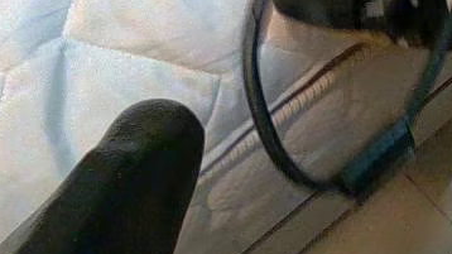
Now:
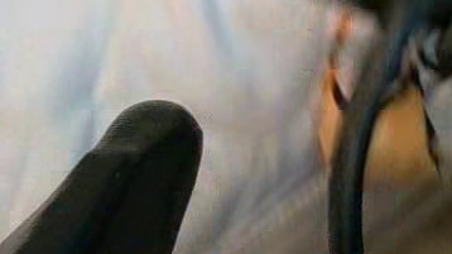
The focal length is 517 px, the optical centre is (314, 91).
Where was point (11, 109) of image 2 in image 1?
out of view
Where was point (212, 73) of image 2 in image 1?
[174, 10]
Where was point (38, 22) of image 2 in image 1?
out of view
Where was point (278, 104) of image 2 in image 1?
[237, 39]
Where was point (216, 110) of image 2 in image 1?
[179, 44]
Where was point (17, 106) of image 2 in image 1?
out of view
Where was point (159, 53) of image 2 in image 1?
out of view
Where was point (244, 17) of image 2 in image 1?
out of view
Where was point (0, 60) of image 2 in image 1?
out of view
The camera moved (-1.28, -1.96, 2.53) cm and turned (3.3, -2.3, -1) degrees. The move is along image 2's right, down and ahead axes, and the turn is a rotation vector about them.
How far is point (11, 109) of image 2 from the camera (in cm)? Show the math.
Same point in image 1: out of view, so can't triangulate
Estimated depth ≈ 23.7 cm
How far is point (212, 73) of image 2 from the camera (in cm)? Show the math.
Same point in image 1: (174, 10)
Lens distortion: small
Without the rotation = (174, 10) rotated by (-3.3, 2.3, 1) degrees = (198, 39)
Disparity in y = 39 - 73 = -34 px
Pixels from centre = 39 - 91 = -52 px
Depth = (focal length · move down - pixels from centre · move ahead) / disparity = (517 · (-1.96) - (-52) · 2.53) / (-34) = (-1013.32 - (-131.56)) / (-34) = -881.76 / (-34) = 25.9 cm
